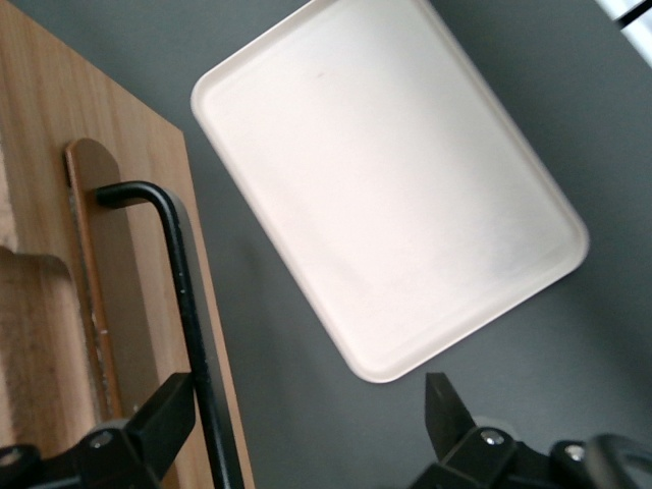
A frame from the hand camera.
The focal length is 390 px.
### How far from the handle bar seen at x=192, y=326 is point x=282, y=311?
27.9 centimetres.

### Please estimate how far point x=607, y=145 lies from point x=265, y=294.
39.0 centimetres.

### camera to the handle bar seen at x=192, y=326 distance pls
15.0 centimetres.

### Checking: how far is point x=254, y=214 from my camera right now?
43.1 centimetres.

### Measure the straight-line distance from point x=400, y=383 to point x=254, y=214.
23.9 centimetres.

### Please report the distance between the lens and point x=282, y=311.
42.5 centimetres.

